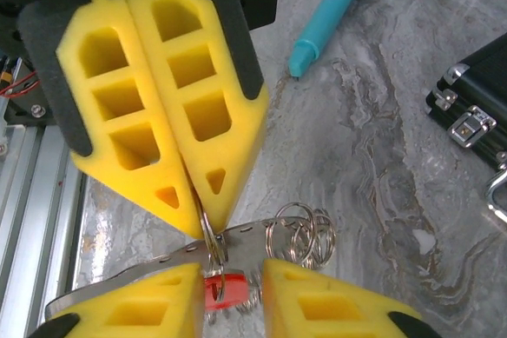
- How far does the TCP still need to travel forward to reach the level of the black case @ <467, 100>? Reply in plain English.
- The along-axis distance from the fingertips to the black case @ <467, 100> works out to 229mm.
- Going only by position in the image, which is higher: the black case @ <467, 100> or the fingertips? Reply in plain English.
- In the image, the black case @ <467, 100> appears higher than the fingertips.
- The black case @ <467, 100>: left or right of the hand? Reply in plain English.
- In this image, the black case @ <467, 100> sits on the gripper's right.
